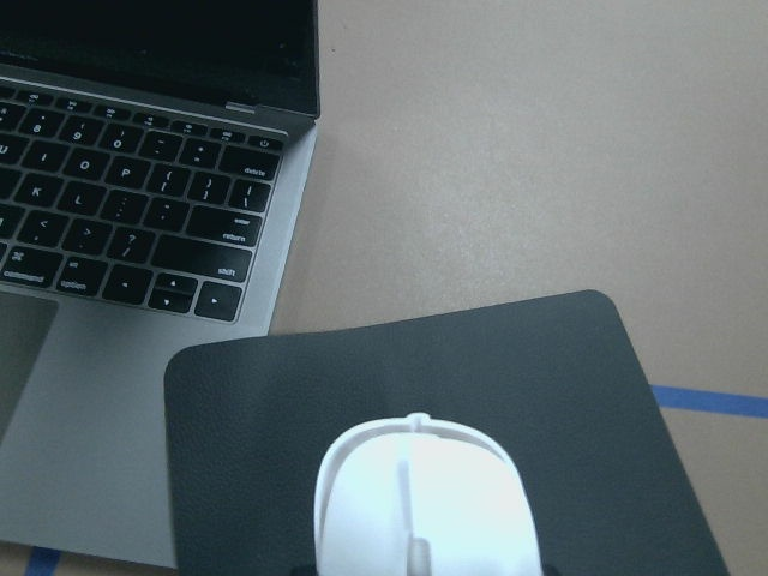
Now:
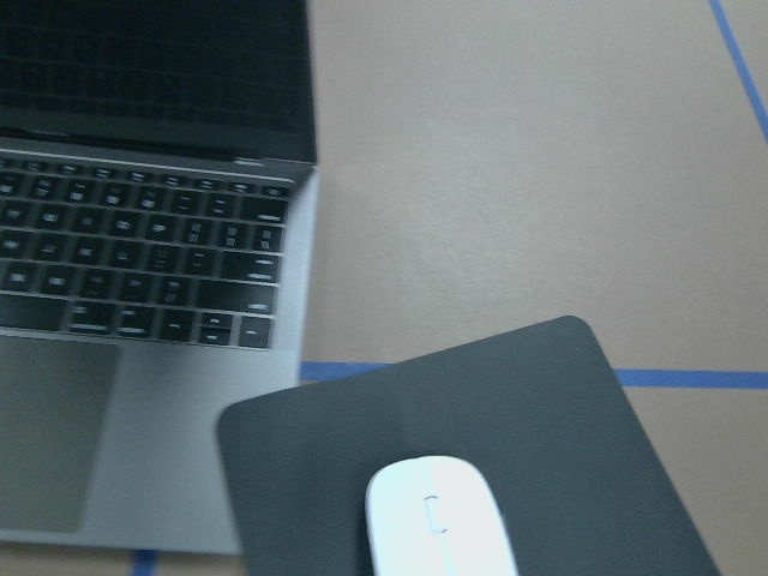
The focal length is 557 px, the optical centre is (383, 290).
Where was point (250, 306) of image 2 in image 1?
[217, 271]
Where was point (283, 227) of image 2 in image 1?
[269, 184]
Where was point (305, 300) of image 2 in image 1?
[283, 270]
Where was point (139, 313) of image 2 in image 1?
[86, 267]
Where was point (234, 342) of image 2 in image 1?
[193, 310]
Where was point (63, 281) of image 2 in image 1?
[3, 222]
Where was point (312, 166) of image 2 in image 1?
[312, 119]
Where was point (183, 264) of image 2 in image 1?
[145, 215]
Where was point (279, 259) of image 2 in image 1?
[259, 220]
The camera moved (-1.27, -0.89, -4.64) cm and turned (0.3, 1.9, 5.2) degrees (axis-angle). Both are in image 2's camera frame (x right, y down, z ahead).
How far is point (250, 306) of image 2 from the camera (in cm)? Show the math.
Same point in image 1: (217, 271)
Lens distortion: small
With the camera's turn undone = (217, 271) rotated by (-0.3, -1.9, -5.2) degrees = (196, 290)
Shift in x = 196 - 250 = -54 px
Pixels from centre = 196 - 383 = -187 px
Depth = (focal length * move right - pixels from centre * move ahead) / shift = (557 * (-1.27) - (-187) * (-4.64)) / (-54) = (-707.39 - 867.68) / (-54) = -1575.07 / (-54) = 29.2 cm
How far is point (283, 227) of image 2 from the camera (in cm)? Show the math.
Same point in image 1: (269, 184)
Lens distortion: small
With the camera's turn undone = (269, 184) rotated by (-0.3, -1.9, -5.2) degrees = (241, 198)
Shift in x = 241 - 283 = -42 px
Pixels from centre = 241 - 383 = -142 px
Depth = (focal length * move right - pixels from centre * move ahead) / shift = (557 * (-1.27) - (-142) * (-4.64)) / (-42) = (-707.39 - 658.88) / (-42) = -1366.27 / (-42) = 32.5 cm
